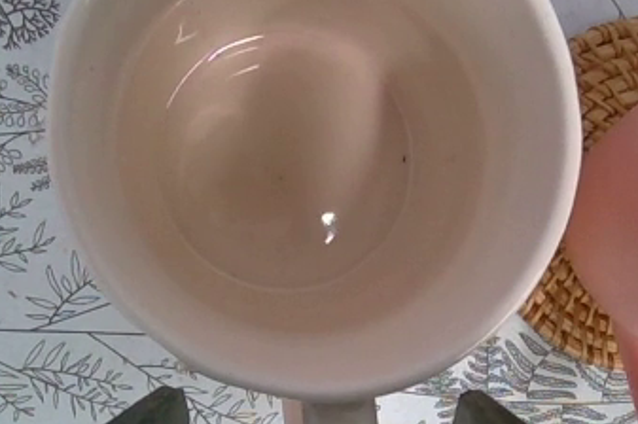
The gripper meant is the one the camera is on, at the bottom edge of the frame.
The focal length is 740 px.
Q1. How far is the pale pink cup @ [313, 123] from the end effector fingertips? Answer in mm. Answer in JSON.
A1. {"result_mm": 81}

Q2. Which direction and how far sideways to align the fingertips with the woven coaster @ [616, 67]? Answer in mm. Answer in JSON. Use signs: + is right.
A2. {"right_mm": 87}

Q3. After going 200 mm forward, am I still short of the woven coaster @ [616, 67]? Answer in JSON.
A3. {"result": false}

